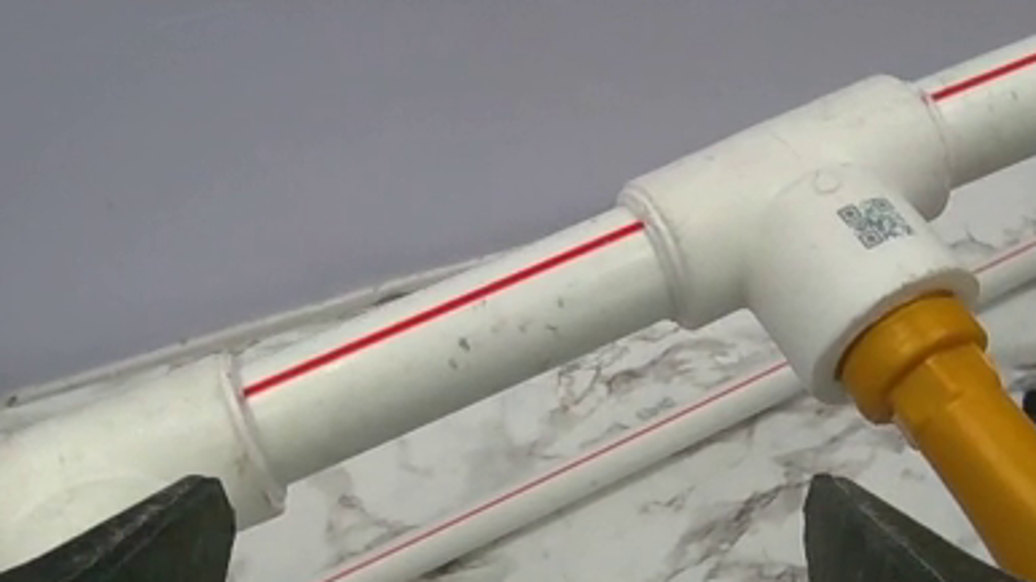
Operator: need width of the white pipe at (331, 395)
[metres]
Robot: 0.024
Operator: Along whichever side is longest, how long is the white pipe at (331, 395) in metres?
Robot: 0.082
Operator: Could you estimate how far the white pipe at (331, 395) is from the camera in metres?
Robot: 0.196
